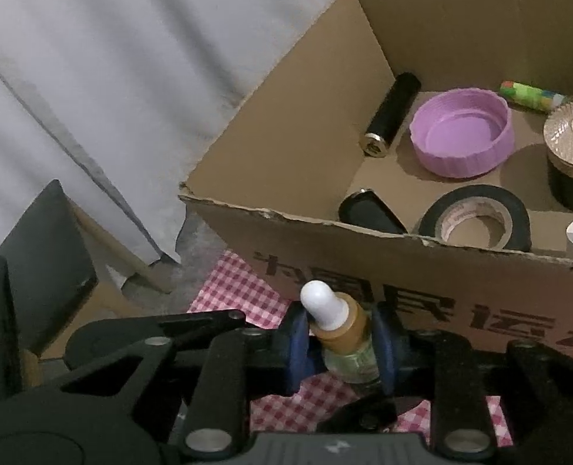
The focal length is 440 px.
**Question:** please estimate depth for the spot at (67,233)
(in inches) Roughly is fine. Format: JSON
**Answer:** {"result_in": 27}

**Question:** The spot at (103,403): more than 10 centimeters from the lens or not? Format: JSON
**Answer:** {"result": false}

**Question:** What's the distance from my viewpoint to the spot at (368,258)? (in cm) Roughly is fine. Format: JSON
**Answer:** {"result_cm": 17}

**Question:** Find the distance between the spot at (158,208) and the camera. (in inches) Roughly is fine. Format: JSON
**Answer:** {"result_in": 44}

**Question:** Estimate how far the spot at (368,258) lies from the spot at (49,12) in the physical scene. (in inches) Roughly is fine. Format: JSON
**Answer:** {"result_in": 39}

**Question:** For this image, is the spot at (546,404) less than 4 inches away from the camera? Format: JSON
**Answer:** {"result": true}

